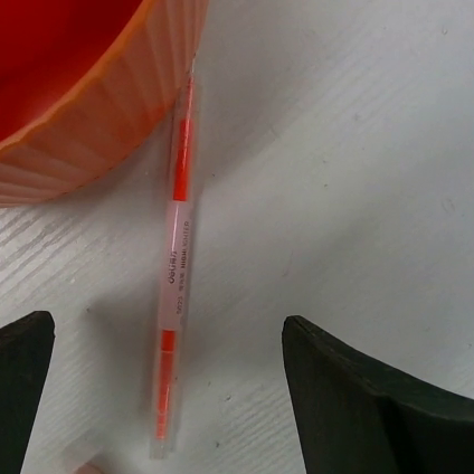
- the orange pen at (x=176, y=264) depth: 17cm
